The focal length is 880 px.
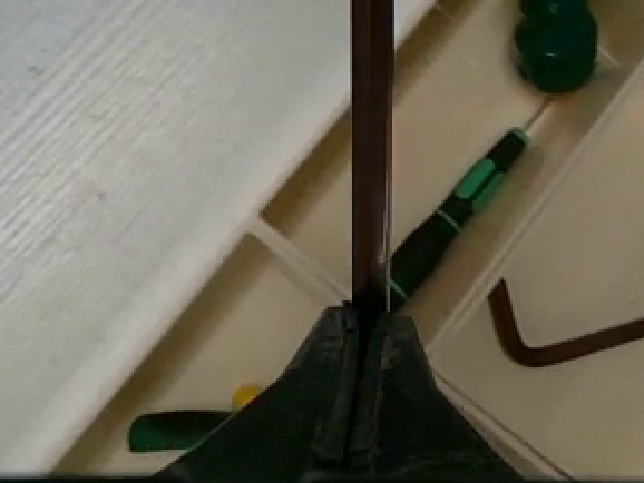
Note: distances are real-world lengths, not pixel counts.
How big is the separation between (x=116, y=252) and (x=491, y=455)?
0.275m

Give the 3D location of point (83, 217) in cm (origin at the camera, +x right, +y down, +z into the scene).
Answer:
(-9.0, -0.9, 34.2)

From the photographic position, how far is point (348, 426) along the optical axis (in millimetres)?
94

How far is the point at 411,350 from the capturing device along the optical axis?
122mm

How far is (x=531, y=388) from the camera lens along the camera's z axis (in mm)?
360

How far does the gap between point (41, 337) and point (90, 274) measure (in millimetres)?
29

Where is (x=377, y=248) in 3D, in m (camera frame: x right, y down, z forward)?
(0.009, 0.001, 0.146)

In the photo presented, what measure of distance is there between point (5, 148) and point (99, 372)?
9.2 cm

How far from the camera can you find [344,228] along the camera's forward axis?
1.153 feet

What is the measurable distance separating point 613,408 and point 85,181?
0.235 m

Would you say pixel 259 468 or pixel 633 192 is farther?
pixel 633 192

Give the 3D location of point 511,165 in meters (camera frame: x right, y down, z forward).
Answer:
(0.078, -0.031, 0.355)

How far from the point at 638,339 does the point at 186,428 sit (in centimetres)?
19.2

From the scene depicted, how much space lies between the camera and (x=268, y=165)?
0.352 metres

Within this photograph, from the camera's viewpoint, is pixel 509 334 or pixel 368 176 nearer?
pixel 368 176

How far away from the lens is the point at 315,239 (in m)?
0.350

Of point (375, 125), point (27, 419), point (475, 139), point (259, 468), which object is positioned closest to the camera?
point (259, 468)

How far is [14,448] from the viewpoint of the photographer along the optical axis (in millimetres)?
336

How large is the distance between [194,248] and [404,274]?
0.082 m

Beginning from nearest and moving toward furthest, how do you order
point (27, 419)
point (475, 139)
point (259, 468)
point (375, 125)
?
point (259, 468) < point (375, 125) < point (27, 419) < point (475, 139)

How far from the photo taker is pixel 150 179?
34.6cm

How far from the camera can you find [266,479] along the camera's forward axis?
0.079m
